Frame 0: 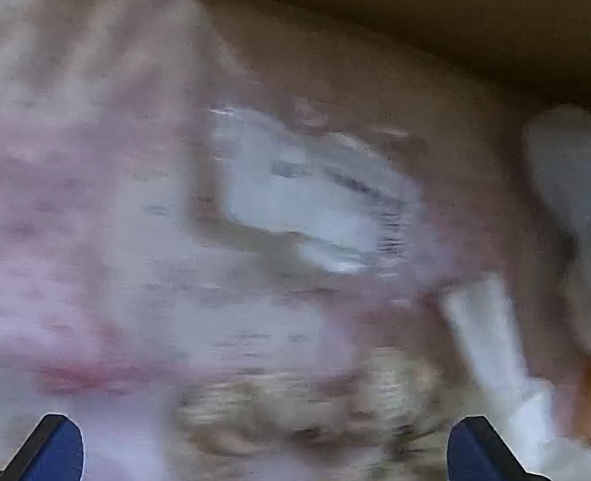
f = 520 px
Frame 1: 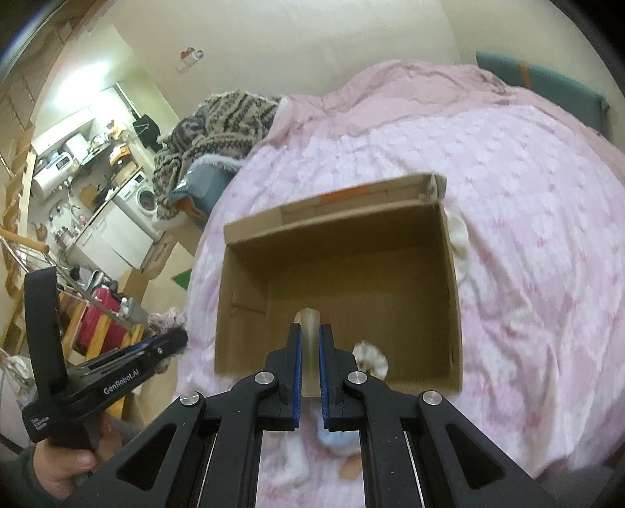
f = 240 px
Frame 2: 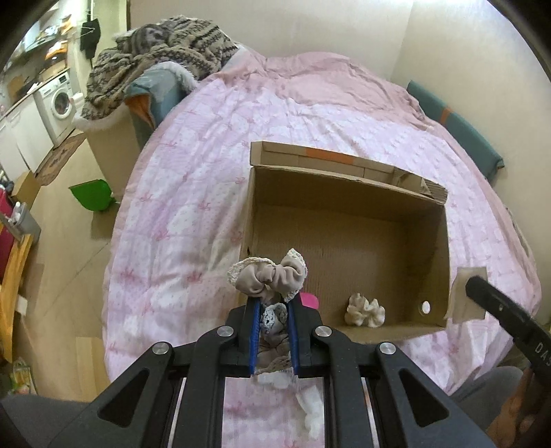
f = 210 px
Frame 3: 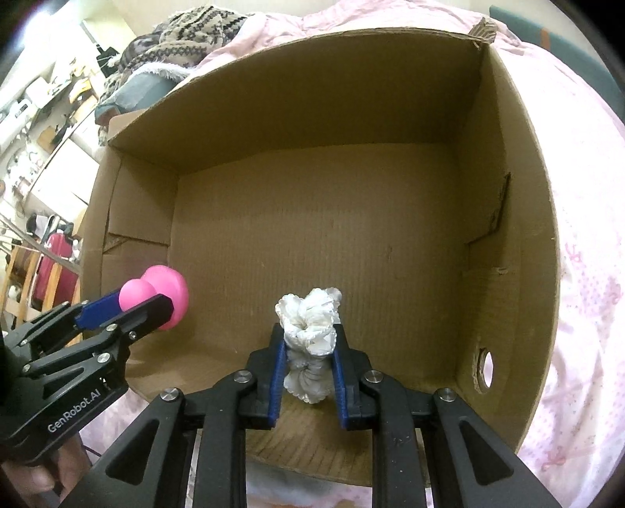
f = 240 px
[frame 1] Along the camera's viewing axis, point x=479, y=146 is 45.5 cm out.
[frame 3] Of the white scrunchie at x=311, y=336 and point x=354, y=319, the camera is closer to the white scrunchie at x=311, y=336.
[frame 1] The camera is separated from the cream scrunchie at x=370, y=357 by 26.2 cm.
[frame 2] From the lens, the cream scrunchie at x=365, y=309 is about 26.4 cm away.
